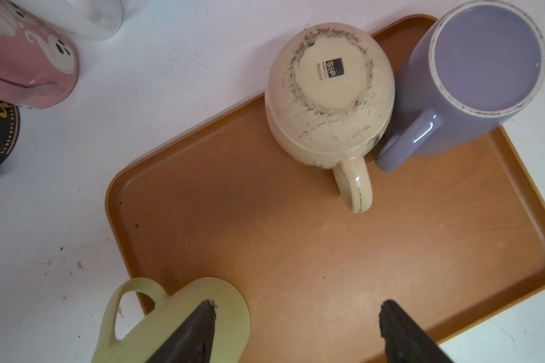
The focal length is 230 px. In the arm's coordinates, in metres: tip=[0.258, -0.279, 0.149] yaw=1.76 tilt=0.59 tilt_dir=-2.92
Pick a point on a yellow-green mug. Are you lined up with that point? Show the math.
Yellow-green mug: pixel (157, 321)
Going straight down, the gripper lands at: (300, 256)
Offset right in the image: about -0.100 m
Offset up in the image: about -0.031 m
Image right, in the arm's axes = (cos(yaw), sin(yaw)) = (cos(1.76), sin(1.76)) = (-0.188, 0.982)
Image up, in the arm's axes = (-sin(yaw), cos(yaw)) = (-0.982, -0.188)
Move = offset right * image right + offset up * image up = -0.100 * (-0.188, 0.982) + (-0.031) * (-0.982, -0.188) = (0.049, -0.092) m
Target = tip + move = (0.258, -0.279) + (0.049, -0.092) = (0.307, -0.371) m
Distance to move = sqrt(0.049^2 + (-0.092)^2) = 0.104 m
Lined up (within 0.02 m)? 0.104 >= 0.02, so no
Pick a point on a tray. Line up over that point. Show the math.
Tray: pixel (322, 252)
Going straight down, the gripper lands at: (300, 256)
Offset right in the image: about 0.022 m
Offset up in the image: about 0.003 m
Image right, in the arm's axes = (cos(yaw), sin(yaw)) = (cos(1.76), sin(1.76)) = (-0.188, 0.982)
Image up, in the arm's axes = (-sin(yaw), cos(yaw)) = (-0.982, -0.188)
Move = offset right * image right + offset up * image up = 0.022 * (-0.188, 0.982) + 0.003 * (-0.982, -0.188) = (-0.007, 0.021) m
Target = tip + move = (0.258, -0.279) + (-0.007, 0.021) = (0.251, -0.258) m
Distance to move = sqrt((-0.007)^2 + 0.021^2) = 0.022 m
Lined up already (within 0.02 m)? 0.022 >= 0.02, so no
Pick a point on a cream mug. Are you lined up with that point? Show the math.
Cream mug: pixel (330, 87)
Going straight down, the gripper lands at: (300, 256)
Offset right in the image: about 0.021 m
Offset up in the image: about 0.113 m
Image right, in the arm's axes = (cos(yaw), sin(yaw)) = (cos(1.76), sin(1.76)) = (-0.188, 0.982)
Image up, in the arm's axes = (-sin(yaw), cos(yaw)) = (-0.982, -0.188)
Move = offset right * image right + offset up * image up = 0.021 * (-0.188, 0.982) + 0.113 * (-0.982, -0.188) = (-0.115, -0.001) m
Target = tip + move = (0.258, -0.279) + (-0.115, -0.001) = (0.143, -0.280) m
Distance to move = sqrt((-0.115)^2 + (-0.001)^2) = 0.115 m
Lined up (within 0.02 m)? 0.115 >= 0.02, so no
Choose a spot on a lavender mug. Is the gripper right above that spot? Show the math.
Lavender mug: pixel (484, 59)
Going straight down, the gripper lands at: (300, 256)
Offset right in the image: about 0.120 m
Offset up in the image: about 0.130 m
Image right, in the arm's axes = (cos(yaw), sin(yaw)) = (cos(1.76), sin(1.76)) = (-0.188, 0.982)
Image up, in the arm's axes = (-sin(yaw), cos(yaw)) = (-0.982, -0.188)
Move = offset right * image right + offset up * image up = 0.120 * (-0.188, 0.982) + 0.130 * (-0.982, -0.188) = (-0.150, 0.093) m
Target = tip + move = (0.258, -0.279) + (-0.150, 0.093) = (0.108, -0.186) m
Distance to move = sqrt((-0.150)^2 + 0.093^2) = 0.176 m
Lined up (within 0.02 m)? 0.176 >= 0.02, so no
